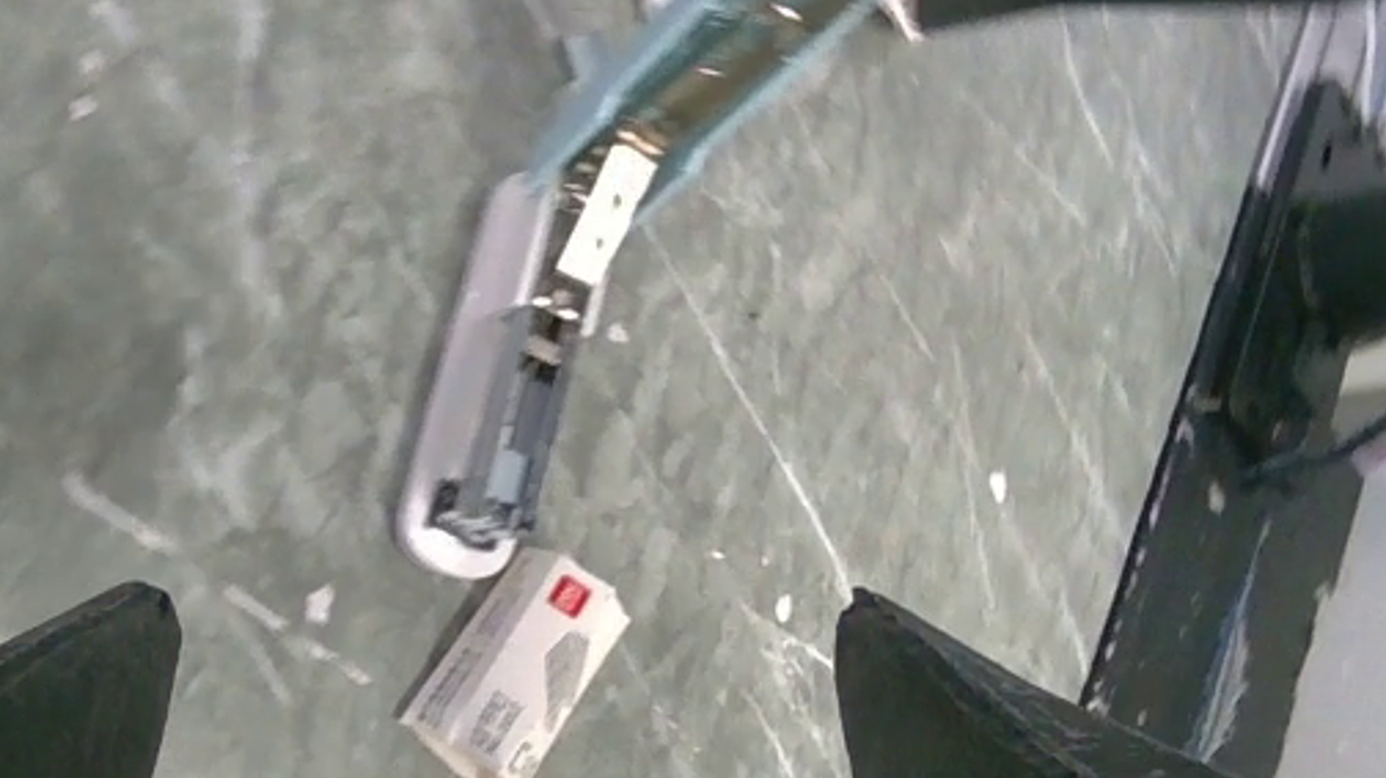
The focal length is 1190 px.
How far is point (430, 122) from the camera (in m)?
0.30
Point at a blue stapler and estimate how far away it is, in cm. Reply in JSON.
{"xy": [622, 188], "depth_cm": 28.1}
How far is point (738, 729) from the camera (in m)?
0.34
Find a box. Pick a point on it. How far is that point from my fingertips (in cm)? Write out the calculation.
Where the fingertips would meet: pixel (498, 608), depth ~ 14.9 cm
Box: pixel (518, 674), depth ~ 27.8 cm
Forward = object depth - fingertip depth = 27.8 - 14.9 = 12.9 cm
Right of the fingertips ~ -0.1 cm
Down from the fingertips ~ 3.1 cm
Total distance = sqrt(forward**2 + right**2 + down**2) = sqrt(12.9**2 + (-0.1)**2 + 3.1**2) = 13.3 cm
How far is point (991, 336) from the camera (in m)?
0.41
